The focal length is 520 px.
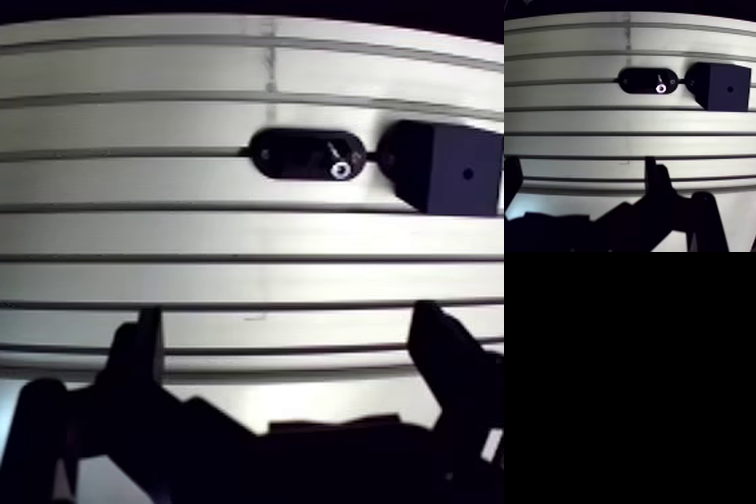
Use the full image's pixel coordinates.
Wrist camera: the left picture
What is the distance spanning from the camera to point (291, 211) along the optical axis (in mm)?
479

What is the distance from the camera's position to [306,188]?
1.545 ft

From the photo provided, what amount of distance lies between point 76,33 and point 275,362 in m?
0.374

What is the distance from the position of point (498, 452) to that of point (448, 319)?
56.9cm

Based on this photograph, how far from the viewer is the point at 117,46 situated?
41.6 centimetres

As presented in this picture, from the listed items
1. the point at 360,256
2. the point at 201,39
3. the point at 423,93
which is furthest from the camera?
the point at 360,256

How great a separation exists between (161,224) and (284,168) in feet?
0.405

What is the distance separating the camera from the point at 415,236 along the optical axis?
1.635ft

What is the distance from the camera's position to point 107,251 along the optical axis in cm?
46.8

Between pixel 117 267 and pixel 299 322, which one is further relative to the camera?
pixel 299 322

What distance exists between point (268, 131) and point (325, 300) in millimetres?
176

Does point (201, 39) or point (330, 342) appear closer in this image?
point (201, 39)

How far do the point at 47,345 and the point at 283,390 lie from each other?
0.249 metres

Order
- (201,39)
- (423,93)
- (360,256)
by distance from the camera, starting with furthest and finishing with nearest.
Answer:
1. (360,256)
2. (423,93)
3. (201,39)

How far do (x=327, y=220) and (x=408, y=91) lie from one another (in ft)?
0.479

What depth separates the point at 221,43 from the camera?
426 mm

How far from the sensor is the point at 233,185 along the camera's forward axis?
463 mm

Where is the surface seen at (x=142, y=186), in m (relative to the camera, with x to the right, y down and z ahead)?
(-0.098, -0.059, 0.453)

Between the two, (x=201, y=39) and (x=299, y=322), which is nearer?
(x=201, y=39)

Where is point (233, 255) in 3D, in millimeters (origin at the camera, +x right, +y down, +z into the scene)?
(-17, 3, 489)

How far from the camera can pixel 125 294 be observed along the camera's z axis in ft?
1.586

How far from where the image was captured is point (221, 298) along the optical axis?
1.625 ft

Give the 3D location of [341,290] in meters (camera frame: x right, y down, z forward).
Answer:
(0.089, 0.038, 0.507)
